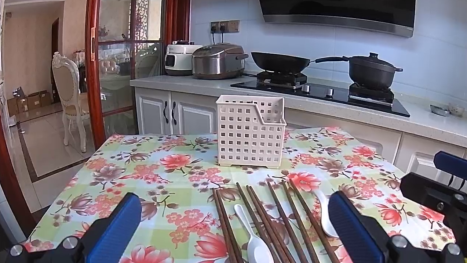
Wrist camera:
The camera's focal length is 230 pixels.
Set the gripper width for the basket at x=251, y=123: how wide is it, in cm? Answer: 14.1 centimetres.
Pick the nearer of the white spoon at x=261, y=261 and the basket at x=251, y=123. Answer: The white spoon.
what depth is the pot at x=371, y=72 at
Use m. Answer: 0.813 metres.
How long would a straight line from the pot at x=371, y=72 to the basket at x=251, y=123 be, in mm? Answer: 684 millimetres.
